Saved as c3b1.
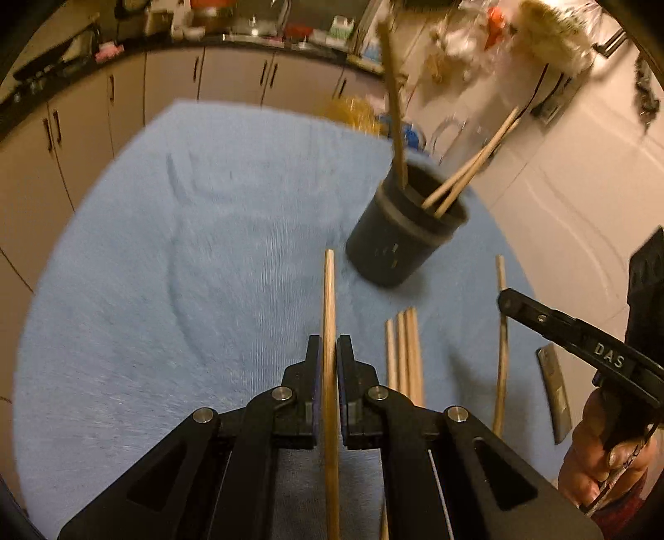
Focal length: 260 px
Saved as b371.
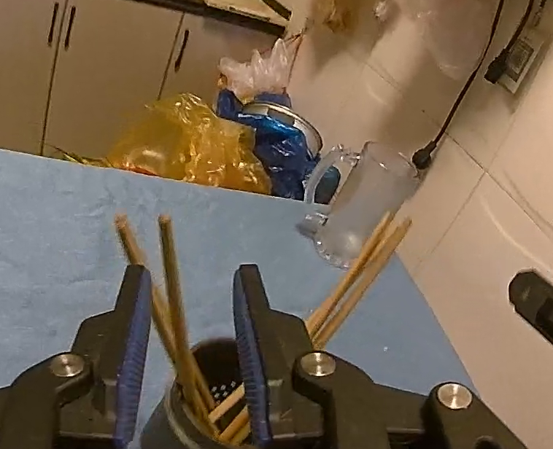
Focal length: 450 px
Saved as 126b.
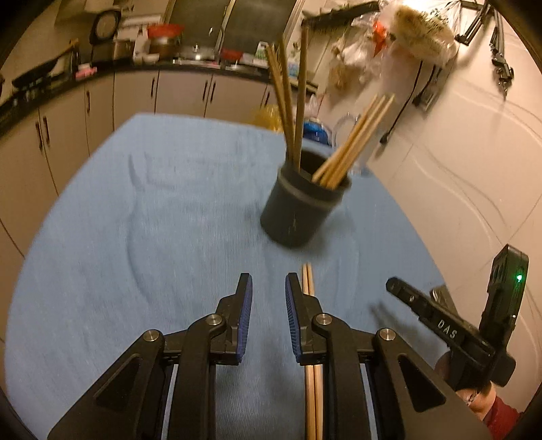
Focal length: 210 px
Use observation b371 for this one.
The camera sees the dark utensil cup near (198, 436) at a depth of 233 millimeters.
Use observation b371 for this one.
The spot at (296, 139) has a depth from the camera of 963 millimeters.
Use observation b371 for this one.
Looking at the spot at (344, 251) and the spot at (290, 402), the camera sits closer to the spot at (290, 402).
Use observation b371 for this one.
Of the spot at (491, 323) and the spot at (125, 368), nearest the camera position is the spot at (125, 368).
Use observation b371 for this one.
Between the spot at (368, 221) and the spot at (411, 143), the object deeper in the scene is the spot at (411, 143).
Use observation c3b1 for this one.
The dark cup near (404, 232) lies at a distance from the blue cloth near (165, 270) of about 197 millimeters.
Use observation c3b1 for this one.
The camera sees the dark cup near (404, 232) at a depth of 197 millimeters.
